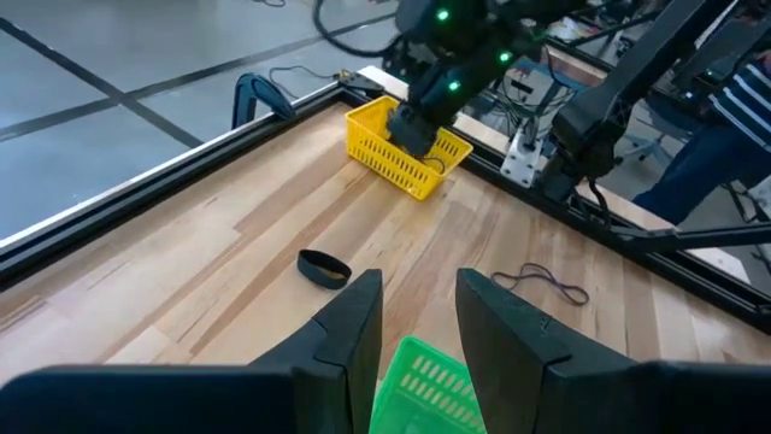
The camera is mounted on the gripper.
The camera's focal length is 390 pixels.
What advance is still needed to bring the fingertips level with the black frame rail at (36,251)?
Still 6.7 in.

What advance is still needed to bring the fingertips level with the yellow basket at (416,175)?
Still 15.1 in.

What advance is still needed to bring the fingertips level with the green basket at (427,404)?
Still 5.8 in.

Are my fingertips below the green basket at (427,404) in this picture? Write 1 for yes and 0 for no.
0.

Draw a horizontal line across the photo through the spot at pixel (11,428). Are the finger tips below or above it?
The finger tips appear above the spot at pixel (11,428) in the photo.

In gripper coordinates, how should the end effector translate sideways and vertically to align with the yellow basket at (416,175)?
Shift 0.9 in right and 2.3 in down.

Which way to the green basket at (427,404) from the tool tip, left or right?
Right!

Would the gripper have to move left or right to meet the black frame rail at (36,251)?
Left, I think.

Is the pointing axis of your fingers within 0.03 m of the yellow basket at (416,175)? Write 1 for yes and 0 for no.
0

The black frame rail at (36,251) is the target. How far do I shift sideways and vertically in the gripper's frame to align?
Shift 11.0 in left and 2.6 in down.

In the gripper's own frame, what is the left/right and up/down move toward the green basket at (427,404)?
You'd move 0.8 in right and 7.5 in down.

